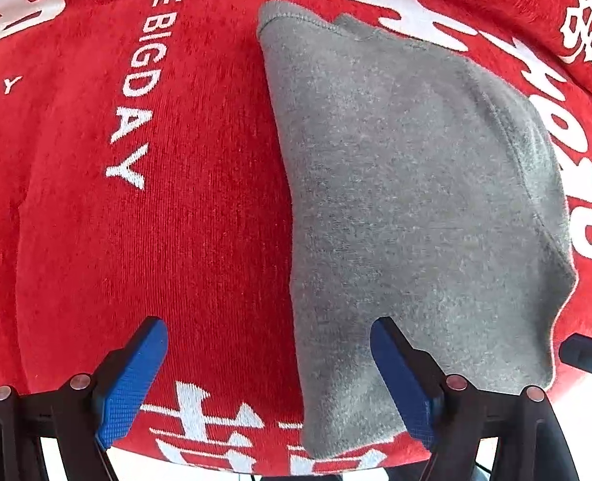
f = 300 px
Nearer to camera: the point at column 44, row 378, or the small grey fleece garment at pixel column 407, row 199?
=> The small grey fleece garment at pixel column 407, row 199.
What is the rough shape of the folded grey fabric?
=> It is roughly a long rectangle with uneven, curved edges.
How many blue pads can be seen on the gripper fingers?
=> Two blue pads
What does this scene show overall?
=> A folded grey garment lies on a red cloth printed with white lettering and characters. Dark gripper fingers with blue pads reach in from the bottom of the view.
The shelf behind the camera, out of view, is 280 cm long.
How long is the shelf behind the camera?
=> The shelf is 280 cm long.
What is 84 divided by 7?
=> It is 12
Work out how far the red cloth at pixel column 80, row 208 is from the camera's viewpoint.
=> 185 millimeters.
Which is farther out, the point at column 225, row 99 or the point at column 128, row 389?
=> The point at column 225, row 99.
